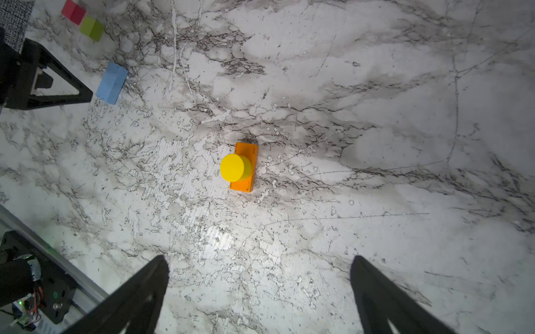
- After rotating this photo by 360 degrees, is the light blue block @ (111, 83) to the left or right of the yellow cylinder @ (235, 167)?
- left
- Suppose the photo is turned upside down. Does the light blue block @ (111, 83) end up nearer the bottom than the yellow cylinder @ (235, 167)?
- yes
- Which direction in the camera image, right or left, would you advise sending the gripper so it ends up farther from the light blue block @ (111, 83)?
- right
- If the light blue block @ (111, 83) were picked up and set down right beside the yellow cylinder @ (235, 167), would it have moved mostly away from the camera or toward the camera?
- toward the camera
